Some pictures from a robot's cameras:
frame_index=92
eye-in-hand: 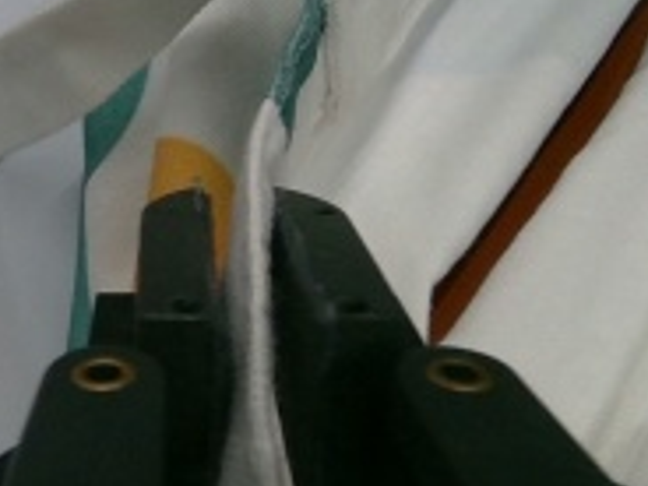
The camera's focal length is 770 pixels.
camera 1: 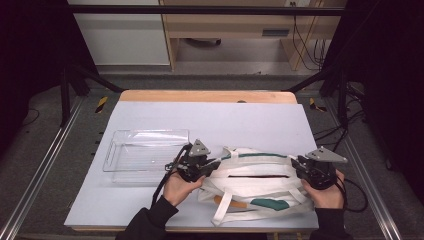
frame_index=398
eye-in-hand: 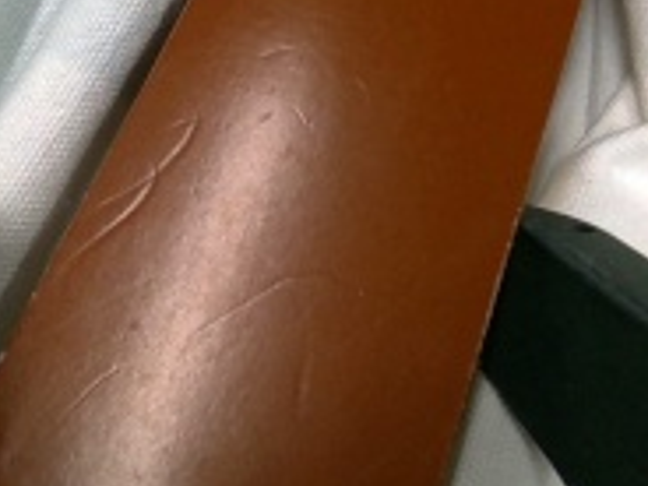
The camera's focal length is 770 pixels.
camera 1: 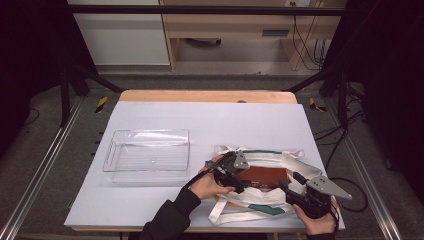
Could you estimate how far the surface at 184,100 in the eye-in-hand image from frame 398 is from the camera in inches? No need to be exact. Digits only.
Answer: 4
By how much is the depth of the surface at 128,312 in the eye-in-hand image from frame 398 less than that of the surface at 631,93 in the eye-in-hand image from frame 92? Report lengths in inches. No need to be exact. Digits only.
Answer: 7
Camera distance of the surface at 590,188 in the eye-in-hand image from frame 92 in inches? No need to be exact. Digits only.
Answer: 9
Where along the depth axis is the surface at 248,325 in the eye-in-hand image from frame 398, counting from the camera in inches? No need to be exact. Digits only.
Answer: 3
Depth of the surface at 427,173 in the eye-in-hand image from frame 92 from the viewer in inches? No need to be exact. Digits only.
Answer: 8
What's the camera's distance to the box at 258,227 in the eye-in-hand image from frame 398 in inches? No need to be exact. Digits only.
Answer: 4
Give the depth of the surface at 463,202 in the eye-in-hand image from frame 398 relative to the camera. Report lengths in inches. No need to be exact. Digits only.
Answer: 3
